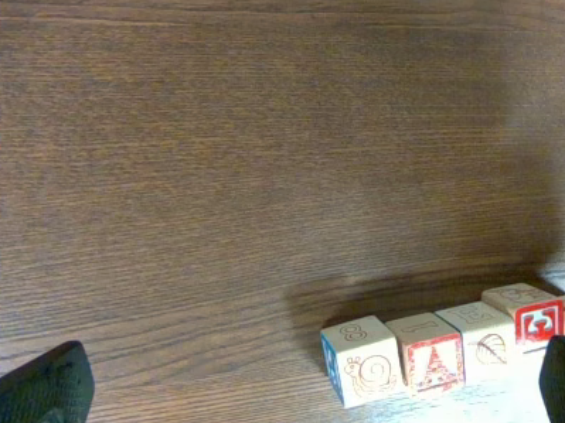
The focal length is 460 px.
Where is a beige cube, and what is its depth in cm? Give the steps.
Pixel: (357, 341)
Opposite edges: (352, 322), (374, 399)
Span in pixels = √((374 - 352)² + (399 - 322)²) = 80 px
Actual span ≈ 3.8 cm
Depth = focal length × actual span / span in pixels = 460 × 3.8 / 80 = 21.9 cm
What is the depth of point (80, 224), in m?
0.21
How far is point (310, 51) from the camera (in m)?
0.23
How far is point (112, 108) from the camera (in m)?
0.21
